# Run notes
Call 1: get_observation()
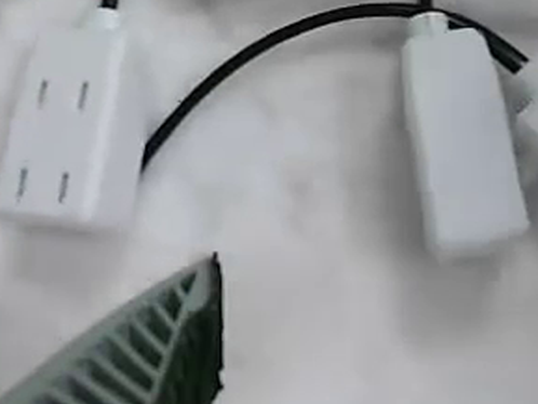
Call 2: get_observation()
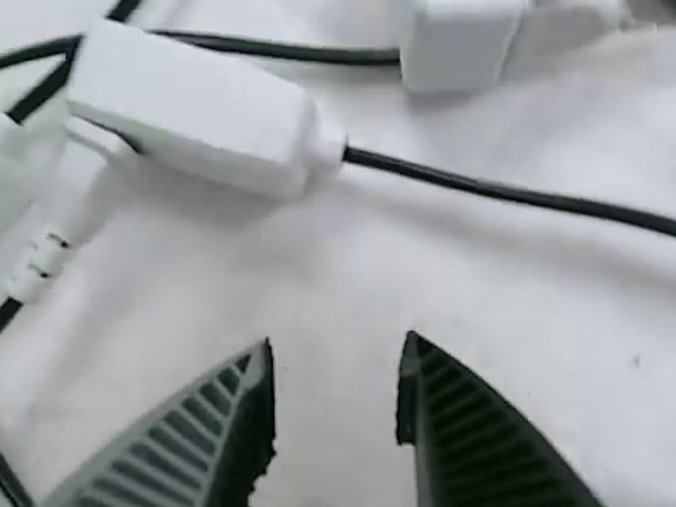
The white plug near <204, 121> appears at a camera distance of 13 centimeters.
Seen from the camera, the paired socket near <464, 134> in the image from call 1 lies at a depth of 18 centimeters.
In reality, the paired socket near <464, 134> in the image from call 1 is 2 centimeters wide.
